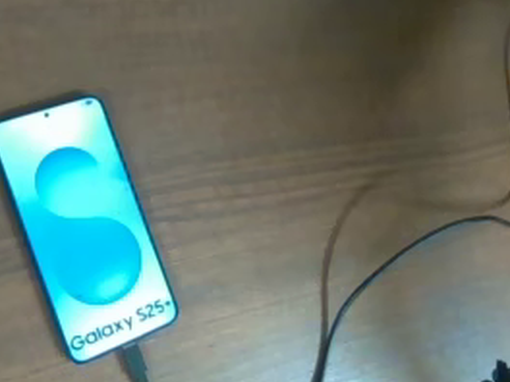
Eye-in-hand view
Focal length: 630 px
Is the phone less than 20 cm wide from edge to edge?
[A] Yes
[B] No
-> A
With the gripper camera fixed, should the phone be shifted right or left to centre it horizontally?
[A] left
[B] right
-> B
